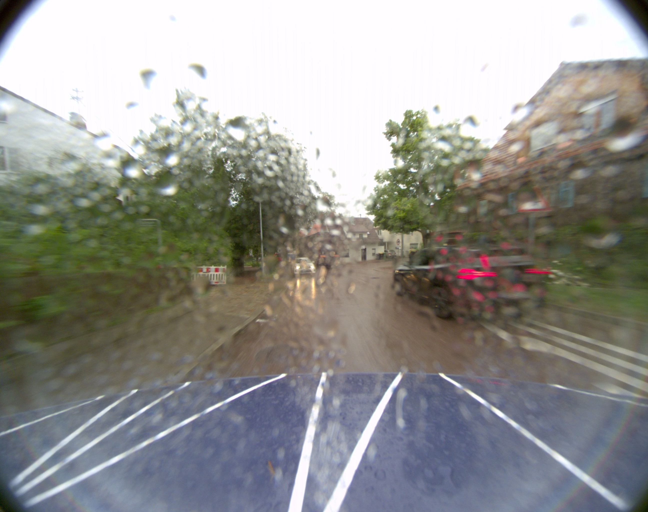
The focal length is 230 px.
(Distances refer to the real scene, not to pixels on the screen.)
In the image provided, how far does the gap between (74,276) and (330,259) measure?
70.2 feet

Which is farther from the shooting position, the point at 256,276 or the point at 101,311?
the point at 256,276

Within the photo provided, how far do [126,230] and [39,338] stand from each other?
10.2 m

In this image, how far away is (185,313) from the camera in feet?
19.8

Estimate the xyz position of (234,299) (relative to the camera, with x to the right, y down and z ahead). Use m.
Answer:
(-3.63, 1.65, 9.12)

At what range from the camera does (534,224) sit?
11.3m

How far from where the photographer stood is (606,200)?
880 cm

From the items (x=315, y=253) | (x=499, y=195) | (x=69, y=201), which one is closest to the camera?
(x=69, y=201)

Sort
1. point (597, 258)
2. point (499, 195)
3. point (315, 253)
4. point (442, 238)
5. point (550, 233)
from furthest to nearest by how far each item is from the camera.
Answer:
point (315, 253), point (442, 238), point (499, 195), point (550, 233), point (597, 258)

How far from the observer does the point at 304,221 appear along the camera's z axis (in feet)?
55.0

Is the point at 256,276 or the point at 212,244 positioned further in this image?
the point at 256,276

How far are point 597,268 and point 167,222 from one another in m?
20.8

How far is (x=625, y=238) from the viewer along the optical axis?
8066 mm

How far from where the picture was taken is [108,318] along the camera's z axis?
3.94 metres

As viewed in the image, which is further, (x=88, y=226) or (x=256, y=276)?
(x=256, y=276)

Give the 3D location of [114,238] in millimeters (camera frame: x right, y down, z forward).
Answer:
(-9951, -948, 10738)

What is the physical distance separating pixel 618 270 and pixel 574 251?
4.92 ft

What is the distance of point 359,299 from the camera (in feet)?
28.1

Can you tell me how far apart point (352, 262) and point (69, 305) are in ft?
106

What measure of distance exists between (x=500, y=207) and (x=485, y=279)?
12.0m

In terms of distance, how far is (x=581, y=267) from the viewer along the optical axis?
338 inches

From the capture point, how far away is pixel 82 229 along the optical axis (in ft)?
35.4

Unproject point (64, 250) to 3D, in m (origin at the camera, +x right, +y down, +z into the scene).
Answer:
(-4.00, -0.12, 3.49)
